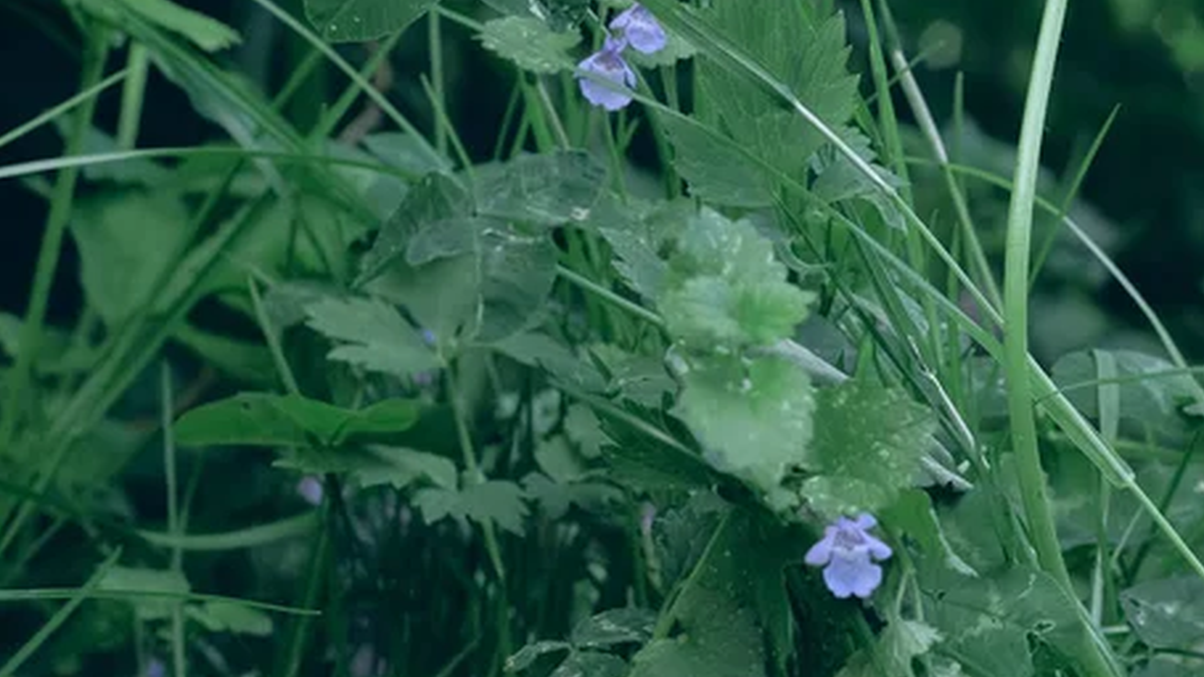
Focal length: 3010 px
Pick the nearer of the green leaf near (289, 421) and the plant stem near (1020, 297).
plant stem
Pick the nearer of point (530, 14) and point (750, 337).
point (750, 337)
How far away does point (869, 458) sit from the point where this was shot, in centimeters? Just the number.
39.4
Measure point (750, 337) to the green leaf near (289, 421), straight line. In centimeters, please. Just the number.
11.9
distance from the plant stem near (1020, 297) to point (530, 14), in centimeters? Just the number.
8.3
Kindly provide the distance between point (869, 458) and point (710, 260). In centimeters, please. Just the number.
3.4
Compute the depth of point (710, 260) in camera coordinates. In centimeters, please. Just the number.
39.1
